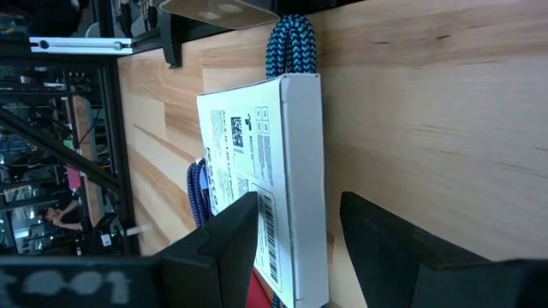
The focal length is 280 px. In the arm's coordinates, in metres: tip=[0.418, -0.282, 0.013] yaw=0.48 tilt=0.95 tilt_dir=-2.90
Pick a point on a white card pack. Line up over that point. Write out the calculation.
White card pack: pixel (294, 256)
Spot straight below the gripper: (301, 205)
Offset right in the picture: about 0.010 m, after correcting for the viewing angle (in raw pixels, the point is left of the landing spot)
Offset up in the picture: about -0.013 m
Picture right, in the arm's axes = (cos(yaw), sin(yaw)) = (cos(0.48), sin(0.48)) = (0.887, 0.462)
Picture up, in the arm's axes = (-sin(yaw), cos(yaw)) = (-0.462, 0.887)
Move = offset right * picture right + offset up * picture up = 0.010 * (0.887, 0.462) + (-0.013) * (-0.462, 0.887) = (0.015, -0.007) m
New position = tip + move = (0.418, -0.282) + (0.015, -0.007) = (0.433, -0.289) m
Distance to move = sqrt(0.015^2 + (-0.007)^2) = 0.017 m
Lined up before moving (within 0.02 m)? 0.017 < 0.02, so yes
